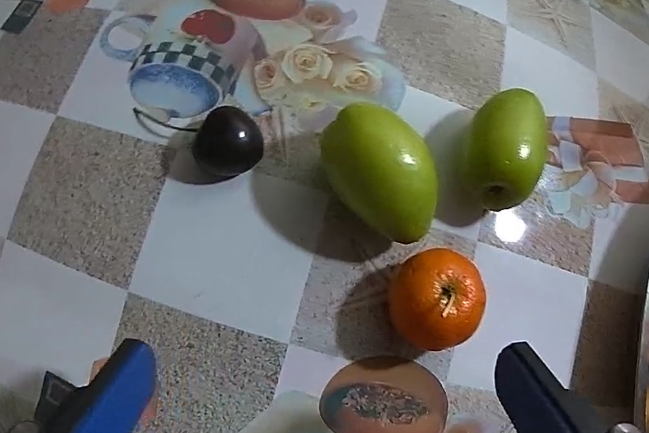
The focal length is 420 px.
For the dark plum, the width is 26 mm.
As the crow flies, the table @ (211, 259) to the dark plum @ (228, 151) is 42 mm.
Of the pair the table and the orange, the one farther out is the table.
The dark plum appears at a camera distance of 152 mm.
